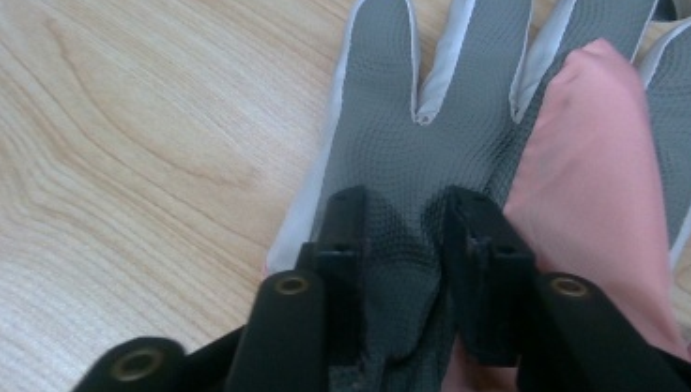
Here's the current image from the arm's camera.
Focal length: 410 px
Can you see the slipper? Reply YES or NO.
NO.
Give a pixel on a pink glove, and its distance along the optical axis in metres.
(590,167), 0.09 m
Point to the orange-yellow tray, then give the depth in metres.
I can't see the orange-yellow tray here.
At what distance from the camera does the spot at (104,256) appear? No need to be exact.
About 0.12 m from the camera.
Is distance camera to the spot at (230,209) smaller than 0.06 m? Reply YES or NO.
NO.
